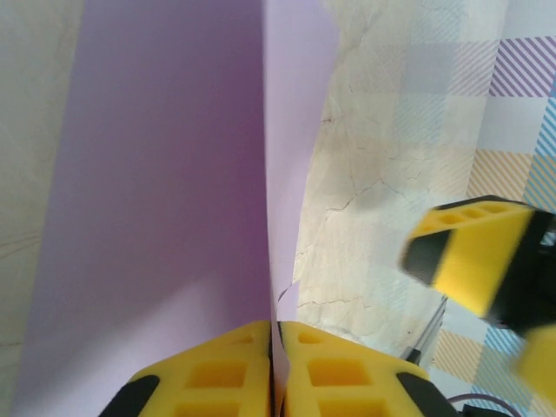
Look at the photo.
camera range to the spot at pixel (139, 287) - 9.3 cm.
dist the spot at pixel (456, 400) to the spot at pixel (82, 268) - 77.2 cm.
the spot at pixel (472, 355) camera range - 62.4 cm.
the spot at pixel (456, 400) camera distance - 64.4 cm.
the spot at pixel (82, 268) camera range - 8.0 cm.
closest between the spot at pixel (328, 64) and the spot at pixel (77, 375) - The spot at pixel (77, 375).
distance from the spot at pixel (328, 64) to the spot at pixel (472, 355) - 67.7 cm.
